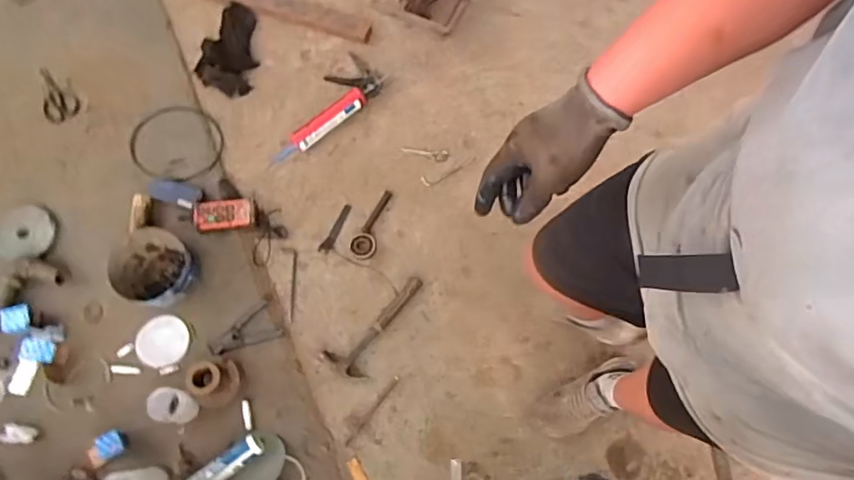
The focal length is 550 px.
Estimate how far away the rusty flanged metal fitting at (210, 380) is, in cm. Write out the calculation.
Edges: (185, 383), (242, 383)
True size ≈ 13.6 cm
Apparent size = 242 - 185 = 57 px
Depth = focal length × true size / apparent size = 550 × 13.6 / 57 = 131.2 cm
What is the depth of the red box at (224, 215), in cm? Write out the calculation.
Edges: (192, 218), (257, 213)
True size ≈ 17.6 cm
Apparent size = √((257 - 192)² + (218 - 213)²) = 65 px
Depth = focal length × true size / apparent size = 550 × 17.6 / 65 = 148.9 cm
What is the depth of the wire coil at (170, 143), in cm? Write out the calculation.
Edges: (127, 143), (225, 143)
True size ≈ 28.4 cm
Apparent size = 225 - 127 = 98 px
Depth = focal length × true size / apparent size = 550 × 28.4 / 98 = 159.4 cm
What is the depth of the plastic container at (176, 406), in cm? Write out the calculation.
Edges: (145, 406), (199, 406)
True size ≈ 12.7 cm
Apparent size = 199 - 145 = 54 px
Depth = focal length × true size / apparent size = 550 × 12.7 / 54 = 129.4 cm
